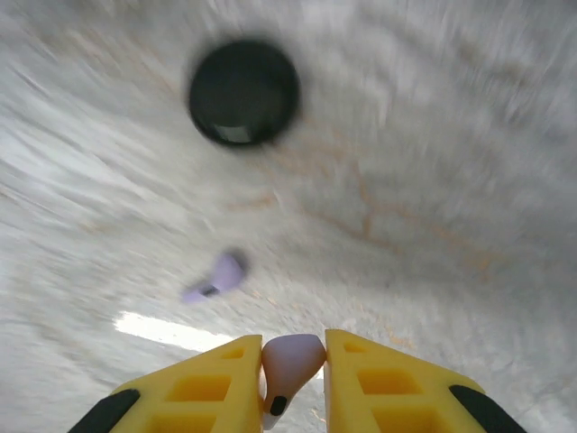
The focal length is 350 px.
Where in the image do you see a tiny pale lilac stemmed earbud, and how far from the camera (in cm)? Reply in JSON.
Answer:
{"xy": [290, 361], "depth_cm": 8.1}

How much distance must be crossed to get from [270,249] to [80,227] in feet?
0.318

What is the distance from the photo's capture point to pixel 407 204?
0.153 metres

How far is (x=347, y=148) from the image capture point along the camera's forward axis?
0.512ft

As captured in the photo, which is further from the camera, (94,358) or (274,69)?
(94,358)

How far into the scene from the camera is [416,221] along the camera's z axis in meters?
0.153

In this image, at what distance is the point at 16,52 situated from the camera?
0.176m

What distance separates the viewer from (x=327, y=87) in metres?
0.156

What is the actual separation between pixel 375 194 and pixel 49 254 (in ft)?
0.538

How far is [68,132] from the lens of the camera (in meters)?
0.174

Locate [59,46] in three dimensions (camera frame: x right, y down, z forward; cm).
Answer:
(-11.4, -8.5, 17.3)

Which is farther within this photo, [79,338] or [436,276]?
[79,338]

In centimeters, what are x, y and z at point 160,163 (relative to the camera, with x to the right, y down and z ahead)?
(-6.1, -2.5, 16.8)

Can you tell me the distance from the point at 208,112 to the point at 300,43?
0.053 m

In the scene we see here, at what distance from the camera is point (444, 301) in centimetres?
15.3

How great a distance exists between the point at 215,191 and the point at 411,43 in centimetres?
10.8

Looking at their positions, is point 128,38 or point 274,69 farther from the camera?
point 128,38

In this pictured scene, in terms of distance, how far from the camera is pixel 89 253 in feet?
0.571
